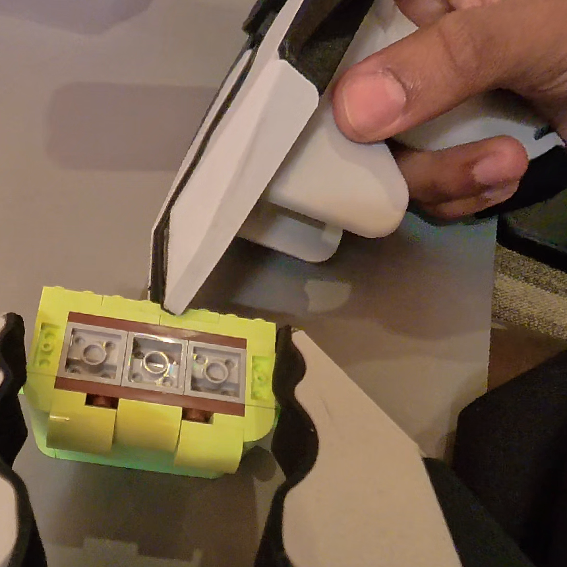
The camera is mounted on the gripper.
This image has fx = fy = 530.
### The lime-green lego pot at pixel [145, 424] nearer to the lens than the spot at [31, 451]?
yes

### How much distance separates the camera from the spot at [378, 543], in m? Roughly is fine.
0.07

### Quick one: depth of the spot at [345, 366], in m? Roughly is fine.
0.20

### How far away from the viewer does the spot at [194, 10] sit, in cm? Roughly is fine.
29

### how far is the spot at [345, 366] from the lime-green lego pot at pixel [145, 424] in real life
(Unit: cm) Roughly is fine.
9

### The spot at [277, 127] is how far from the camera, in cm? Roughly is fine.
14

